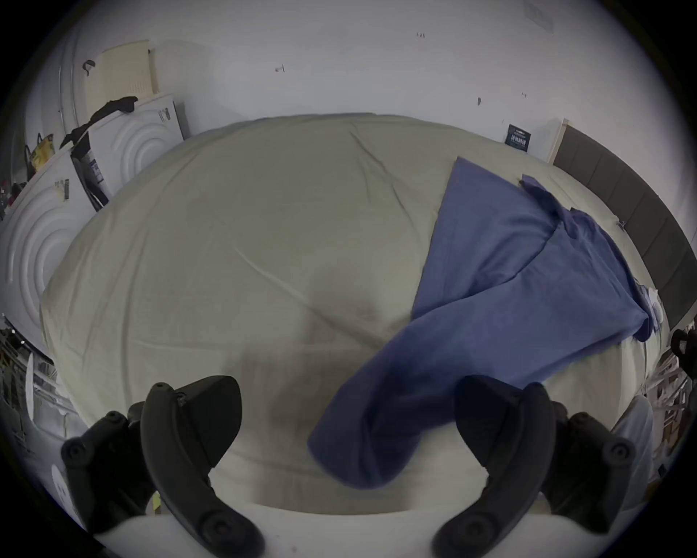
Of the spot at pixel (288, 102) and the spot at pixel (166, 282), the one sitting further away is the spot at pixel (288, 102).
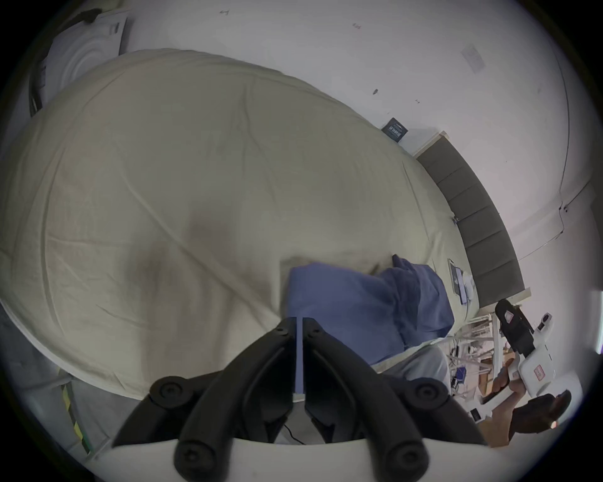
Of the spot at pixel (241, 326) and the spot at pixel (394, 362), the one sitting further away is the spot at pixel (394, 362).
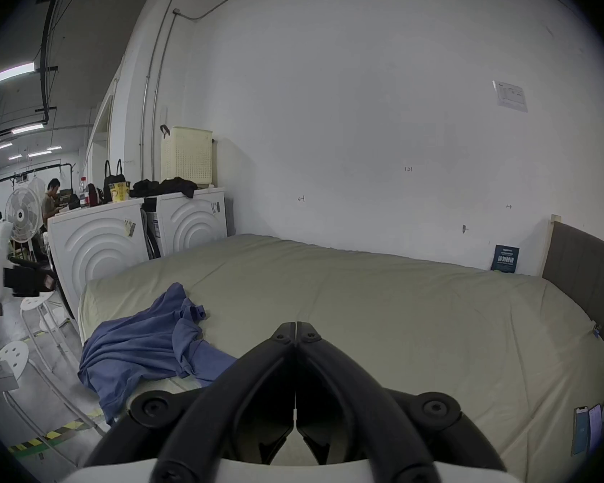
Of the spot at pixel (272, 86) and the spot at pixel (220, 323), the one sitting further away is the spot at pixel (272, 86).
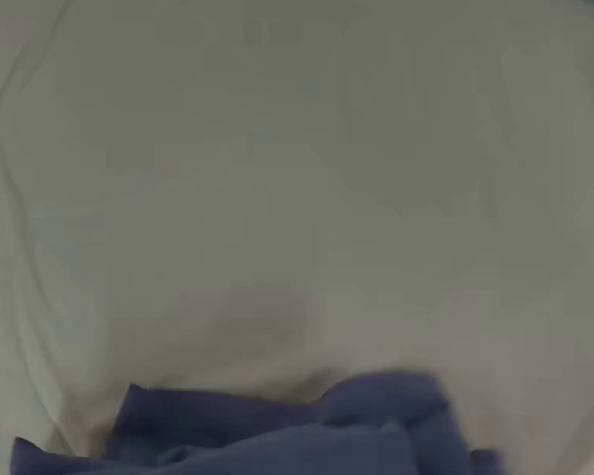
Of the spot at pixel (511, 429) and the spot at pixel (473, 258), the one sitting further away is the spot at pixel (473, 258).
